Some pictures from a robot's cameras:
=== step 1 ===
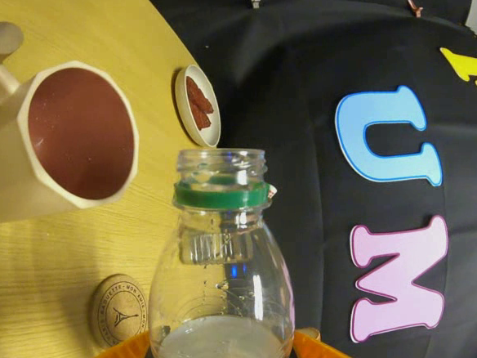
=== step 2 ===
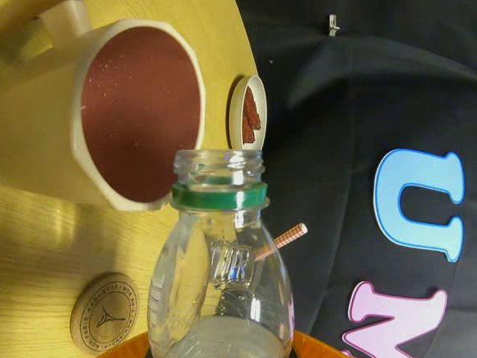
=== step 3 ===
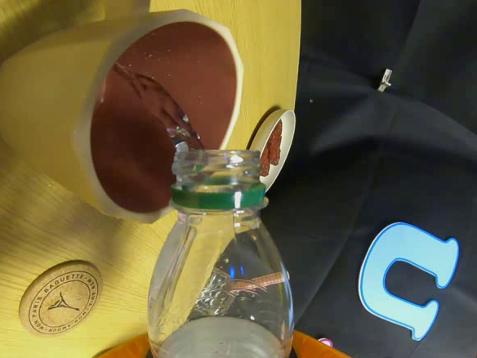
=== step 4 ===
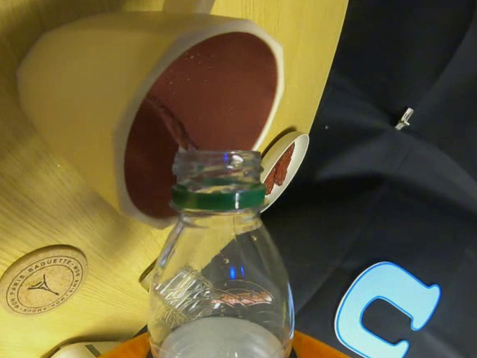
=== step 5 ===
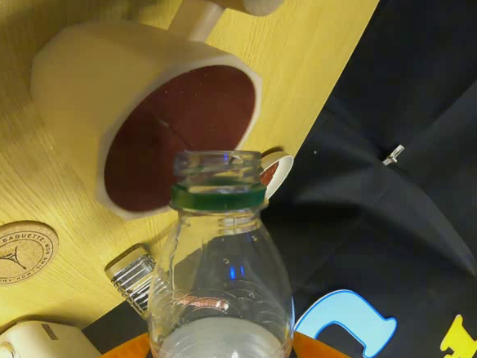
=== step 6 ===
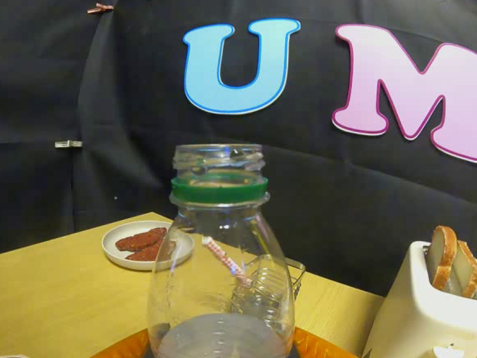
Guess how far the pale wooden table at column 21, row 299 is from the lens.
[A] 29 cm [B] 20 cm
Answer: A
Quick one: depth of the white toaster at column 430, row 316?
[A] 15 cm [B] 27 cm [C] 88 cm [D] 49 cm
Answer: A
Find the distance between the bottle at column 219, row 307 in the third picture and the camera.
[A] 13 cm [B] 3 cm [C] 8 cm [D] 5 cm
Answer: C
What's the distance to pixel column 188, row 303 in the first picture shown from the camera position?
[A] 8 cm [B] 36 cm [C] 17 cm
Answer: A
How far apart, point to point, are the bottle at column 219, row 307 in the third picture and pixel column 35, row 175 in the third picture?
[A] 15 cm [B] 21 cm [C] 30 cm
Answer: A
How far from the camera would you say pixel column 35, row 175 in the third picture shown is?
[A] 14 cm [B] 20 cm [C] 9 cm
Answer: A
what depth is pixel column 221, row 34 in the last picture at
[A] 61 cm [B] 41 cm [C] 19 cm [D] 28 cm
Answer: A
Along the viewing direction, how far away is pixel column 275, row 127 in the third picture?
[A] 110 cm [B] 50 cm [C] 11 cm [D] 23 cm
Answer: B
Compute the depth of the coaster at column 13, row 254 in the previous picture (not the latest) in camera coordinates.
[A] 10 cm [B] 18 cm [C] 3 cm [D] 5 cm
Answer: B
